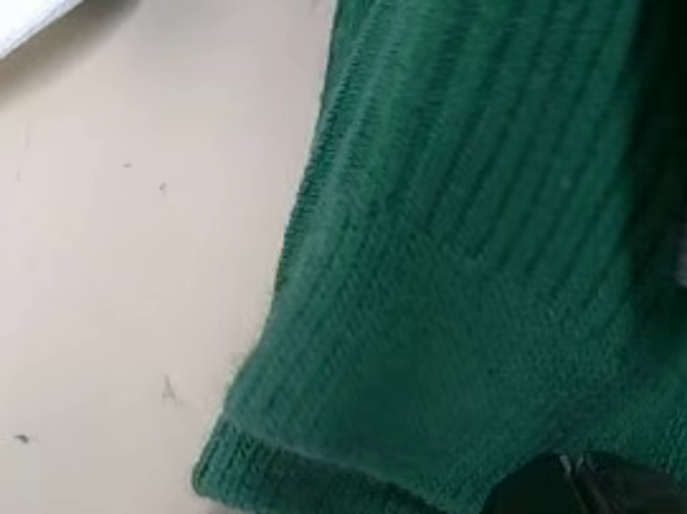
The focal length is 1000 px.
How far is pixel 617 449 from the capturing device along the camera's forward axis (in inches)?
3.63

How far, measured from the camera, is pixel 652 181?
82 mm

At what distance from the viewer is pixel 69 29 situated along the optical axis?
0.508ft

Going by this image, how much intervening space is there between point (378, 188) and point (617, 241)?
0.85 inches

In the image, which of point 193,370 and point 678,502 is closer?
point 678,502

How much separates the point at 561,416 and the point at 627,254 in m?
0.017

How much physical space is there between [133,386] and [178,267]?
0.055ft

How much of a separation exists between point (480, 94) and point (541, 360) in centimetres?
2.7

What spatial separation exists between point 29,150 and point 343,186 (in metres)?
0.075

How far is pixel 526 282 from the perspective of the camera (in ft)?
0.284

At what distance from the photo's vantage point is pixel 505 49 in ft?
0.249

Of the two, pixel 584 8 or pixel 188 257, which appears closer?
pixel 584 8

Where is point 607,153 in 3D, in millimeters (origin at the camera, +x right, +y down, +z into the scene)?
(21, -8, 80)

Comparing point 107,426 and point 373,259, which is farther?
point 107,426

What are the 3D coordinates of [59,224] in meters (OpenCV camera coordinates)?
(-0.036, -0.004, 0.137)

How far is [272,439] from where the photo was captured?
0.089m

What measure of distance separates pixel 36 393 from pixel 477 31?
0.075 metres

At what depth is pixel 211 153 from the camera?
5.51 inches

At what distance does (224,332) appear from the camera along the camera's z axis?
12.5 cm

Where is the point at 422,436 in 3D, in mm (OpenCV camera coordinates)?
(7, 16, 89)

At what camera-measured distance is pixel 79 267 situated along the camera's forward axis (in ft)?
0.438
